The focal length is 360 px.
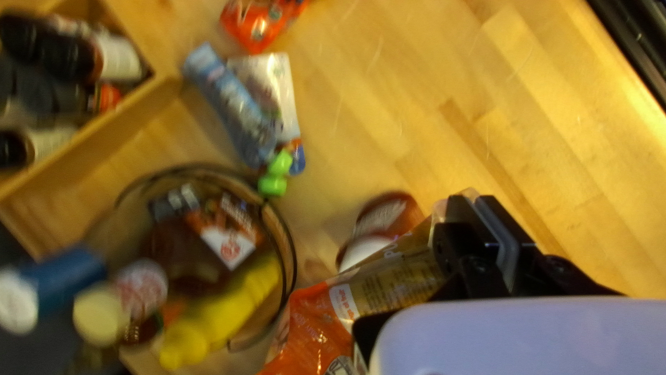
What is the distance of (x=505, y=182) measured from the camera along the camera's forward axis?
35.9 centimetres

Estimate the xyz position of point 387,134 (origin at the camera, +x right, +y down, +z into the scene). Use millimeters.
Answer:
(58, -62, 377)

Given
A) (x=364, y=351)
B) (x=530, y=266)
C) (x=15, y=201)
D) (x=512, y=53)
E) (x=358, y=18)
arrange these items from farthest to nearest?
(x=15, y=201) → (x=358, y=18) → (x=512, y=53) → (x=530, y=266) → (x=364, y=351)

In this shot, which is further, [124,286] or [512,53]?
[512,53]

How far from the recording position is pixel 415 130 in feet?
1.21

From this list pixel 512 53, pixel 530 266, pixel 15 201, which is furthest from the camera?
pixel 15 201

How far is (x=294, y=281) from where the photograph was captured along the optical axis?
1.453 ft

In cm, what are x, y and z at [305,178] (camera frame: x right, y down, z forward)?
(-2.9, -1.8, 41.5)

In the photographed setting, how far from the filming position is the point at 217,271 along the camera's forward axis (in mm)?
327

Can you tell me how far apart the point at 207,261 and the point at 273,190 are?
0.11 m

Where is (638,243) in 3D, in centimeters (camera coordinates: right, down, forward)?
(29.0, 4.7, 34.3)

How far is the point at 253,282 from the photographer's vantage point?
1.188ft

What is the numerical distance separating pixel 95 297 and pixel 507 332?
24.3 centimetres

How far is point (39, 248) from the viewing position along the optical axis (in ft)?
1.86

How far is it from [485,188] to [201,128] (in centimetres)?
32.3

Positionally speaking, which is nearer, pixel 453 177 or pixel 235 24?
pixel 235 24

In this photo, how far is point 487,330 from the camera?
0.242 feet

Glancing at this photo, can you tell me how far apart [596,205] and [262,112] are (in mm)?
332

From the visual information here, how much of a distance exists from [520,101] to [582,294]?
0.28 m

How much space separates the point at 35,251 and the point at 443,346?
70.0cm

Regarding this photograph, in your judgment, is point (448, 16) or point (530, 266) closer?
point (530, 266)

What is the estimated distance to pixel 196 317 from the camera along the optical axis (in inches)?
12.12

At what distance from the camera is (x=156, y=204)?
34.7cm
